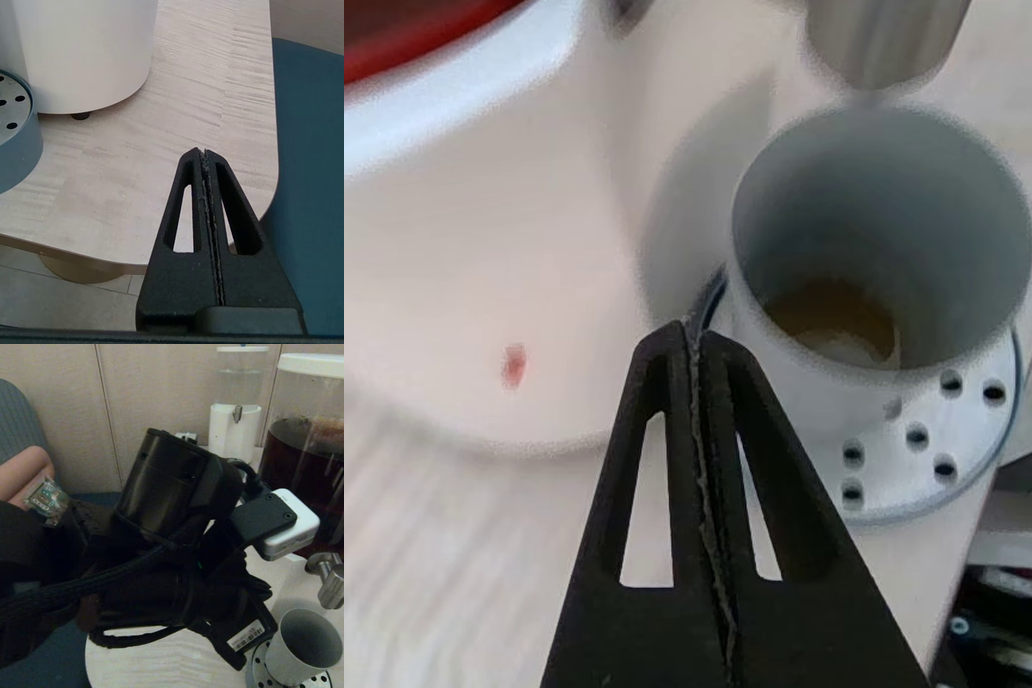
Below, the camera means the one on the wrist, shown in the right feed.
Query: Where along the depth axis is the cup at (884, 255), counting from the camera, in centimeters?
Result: 27.1
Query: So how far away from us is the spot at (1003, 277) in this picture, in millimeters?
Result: 209
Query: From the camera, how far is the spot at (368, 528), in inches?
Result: 13.7
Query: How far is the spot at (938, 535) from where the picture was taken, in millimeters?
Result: 327
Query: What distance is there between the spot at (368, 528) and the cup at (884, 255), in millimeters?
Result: 256
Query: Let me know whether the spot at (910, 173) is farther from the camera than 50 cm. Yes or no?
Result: no
